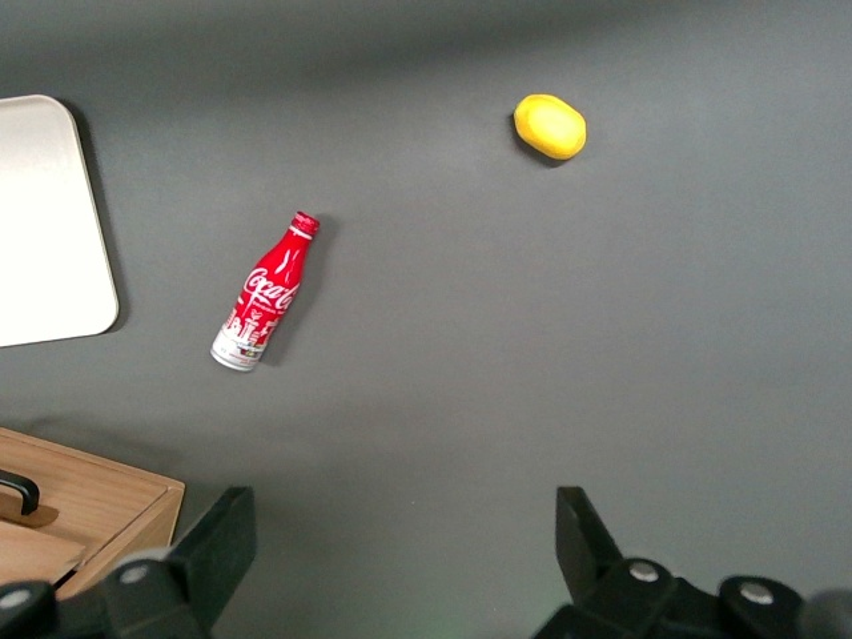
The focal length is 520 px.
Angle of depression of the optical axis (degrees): 80
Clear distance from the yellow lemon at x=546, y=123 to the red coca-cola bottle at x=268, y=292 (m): 0.238
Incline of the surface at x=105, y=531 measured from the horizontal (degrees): 87
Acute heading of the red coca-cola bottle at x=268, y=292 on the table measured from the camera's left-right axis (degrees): 60
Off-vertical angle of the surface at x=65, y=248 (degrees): 90
